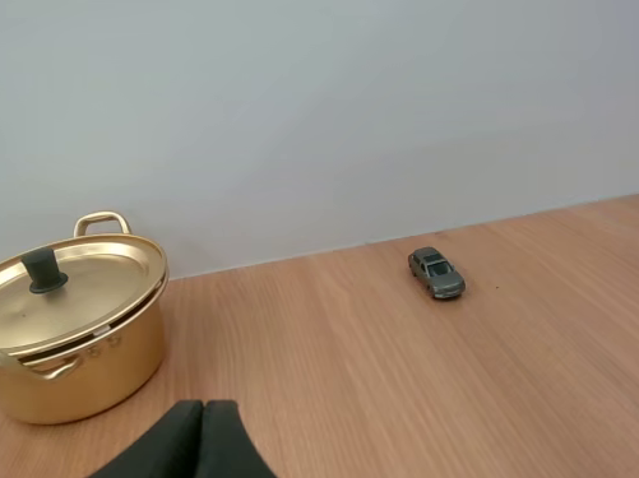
A grasp on the car @ (439, 277) requires a jaw opening of about 0.028 metres.
The range from the camera to the car @ (439, 277) is 0.396 metres.
